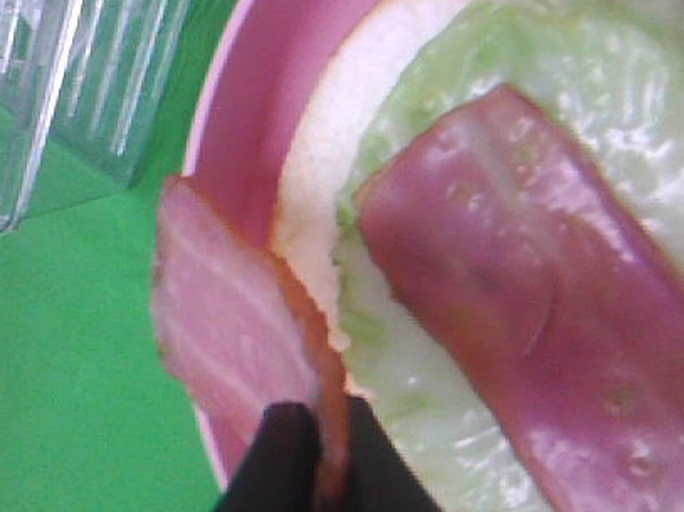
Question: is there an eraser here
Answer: Nope.

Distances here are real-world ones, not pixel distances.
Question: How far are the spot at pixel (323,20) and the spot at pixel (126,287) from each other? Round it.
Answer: About 0.11 m.

